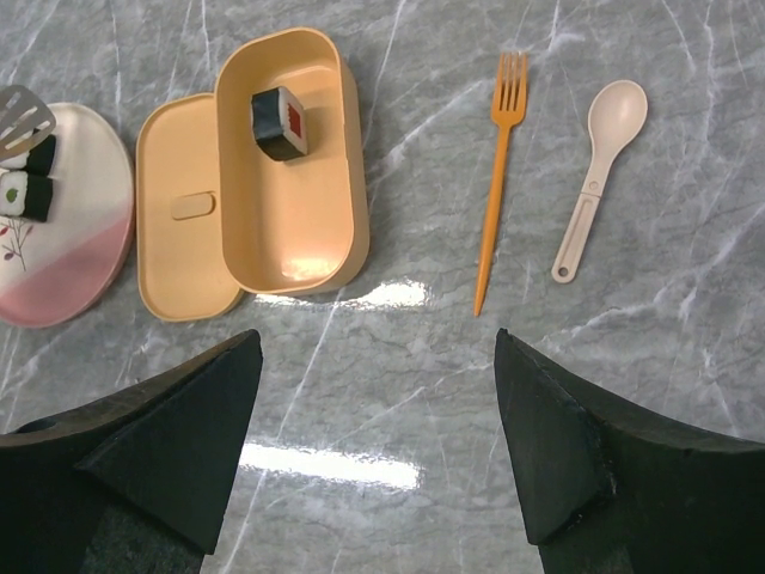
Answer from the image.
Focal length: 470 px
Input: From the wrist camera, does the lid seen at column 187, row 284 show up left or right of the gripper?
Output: left
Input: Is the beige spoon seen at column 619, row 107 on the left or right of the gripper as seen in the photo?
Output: right
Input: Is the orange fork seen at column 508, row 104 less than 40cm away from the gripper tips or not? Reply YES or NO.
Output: YES
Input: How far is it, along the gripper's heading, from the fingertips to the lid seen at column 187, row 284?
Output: about 16.2cm
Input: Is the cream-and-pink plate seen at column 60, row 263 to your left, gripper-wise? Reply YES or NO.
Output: YES
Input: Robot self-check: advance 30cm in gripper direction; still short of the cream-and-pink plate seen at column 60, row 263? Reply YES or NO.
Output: NO
